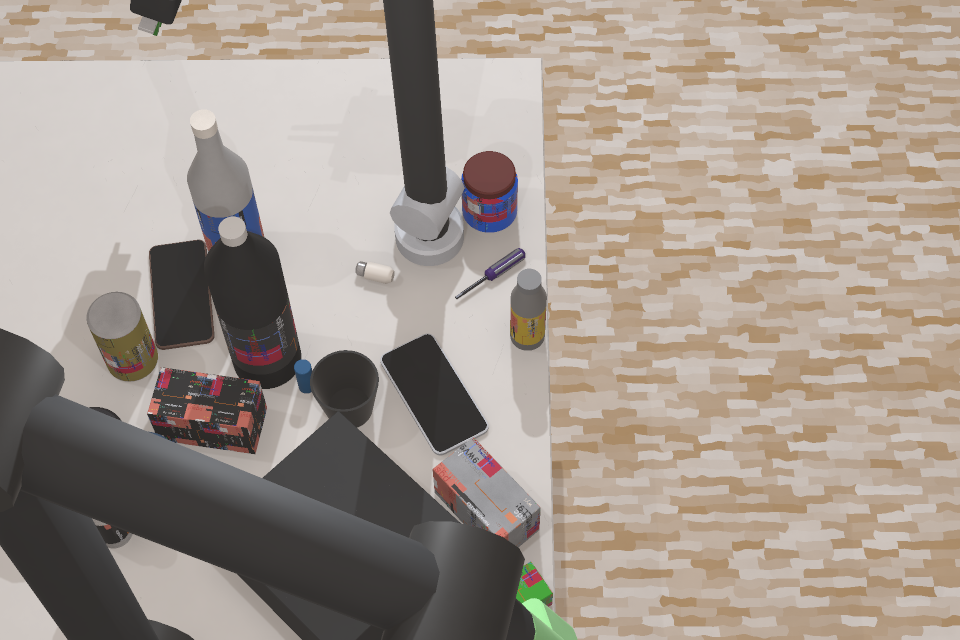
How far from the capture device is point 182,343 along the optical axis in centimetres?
204.7

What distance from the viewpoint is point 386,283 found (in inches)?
82.23

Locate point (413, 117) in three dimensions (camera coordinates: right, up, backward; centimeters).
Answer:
(-7.7, 23.6, -185.4)

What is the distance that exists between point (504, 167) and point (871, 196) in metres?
1.16

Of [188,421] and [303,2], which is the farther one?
[303,2]

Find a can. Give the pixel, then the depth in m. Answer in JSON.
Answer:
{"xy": [122, 336], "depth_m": 1.928}

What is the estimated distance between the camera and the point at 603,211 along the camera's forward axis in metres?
2.98

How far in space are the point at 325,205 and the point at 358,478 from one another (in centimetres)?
45.7

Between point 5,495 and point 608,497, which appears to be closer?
point 5,495

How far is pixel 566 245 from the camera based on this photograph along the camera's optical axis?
2.95m

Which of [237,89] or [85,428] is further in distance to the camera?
[237,89]

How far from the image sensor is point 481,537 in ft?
4.13

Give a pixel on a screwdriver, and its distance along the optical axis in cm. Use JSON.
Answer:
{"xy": [498, 268], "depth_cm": 208.8}

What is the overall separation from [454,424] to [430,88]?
1.412ft

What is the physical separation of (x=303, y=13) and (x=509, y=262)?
4.322 feet

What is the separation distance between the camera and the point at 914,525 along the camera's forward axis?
2.67 metres

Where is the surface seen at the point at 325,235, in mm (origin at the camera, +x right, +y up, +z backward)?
(-207, 113, -2135)

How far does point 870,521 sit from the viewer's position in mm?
2675

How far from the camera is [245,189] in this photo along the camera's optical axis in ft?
6.42
